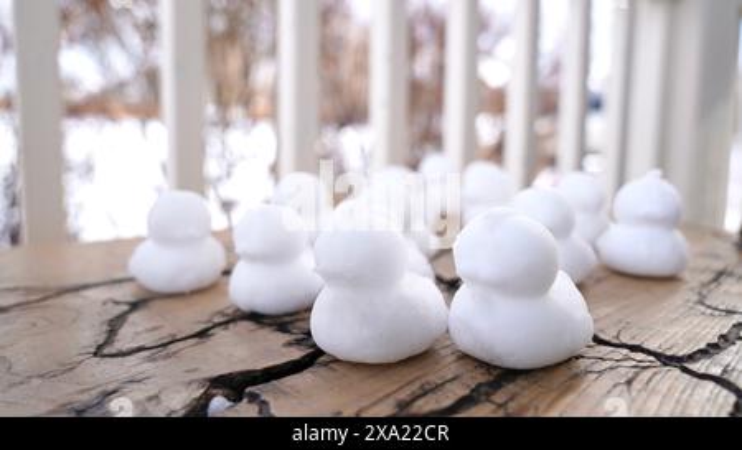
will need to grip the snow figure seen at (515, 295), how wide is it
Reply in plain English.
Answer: Just about 53 mm.
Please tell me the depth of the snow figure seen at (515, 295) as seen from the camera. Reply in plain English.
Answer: I'd say 341 mm.
